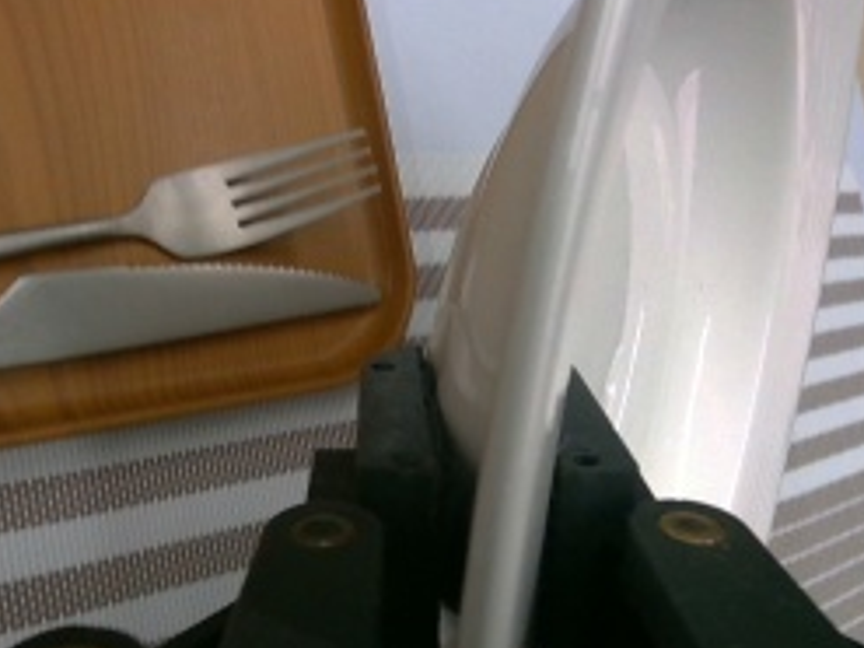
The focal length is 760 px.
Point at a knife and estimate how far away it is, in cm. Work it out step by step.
Pixel: (68, 316)
Opposite edges: (5, 291), (18, 367)
Size in pixels = √((18 - 5)² + (367 - 291)²) = 77 px
True size ≈ 1.8 cm
Depth = focal length × true size / size in pixels = 760 × 1.8 / 77 = 17.8 cm
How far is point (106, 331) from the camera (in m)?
0.19
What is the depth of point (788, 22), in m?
0.16
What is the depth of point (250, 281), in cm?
20.8
